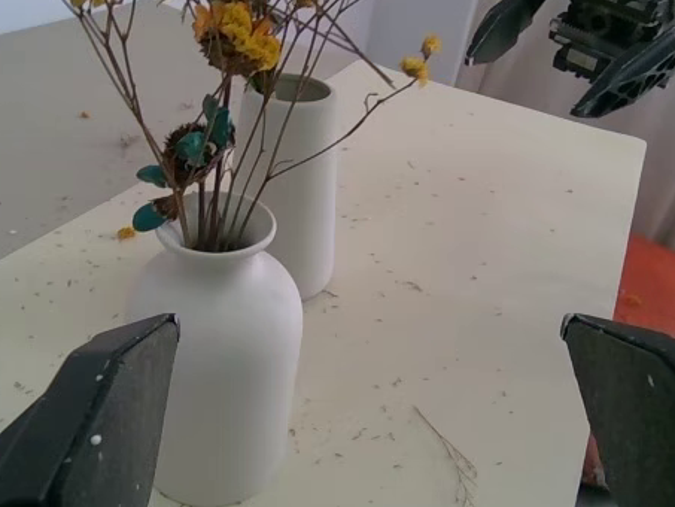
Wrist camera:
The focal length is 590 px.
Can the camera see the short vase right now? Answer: Yep
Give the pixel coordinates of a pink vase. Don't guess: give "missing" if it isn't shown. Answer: missing
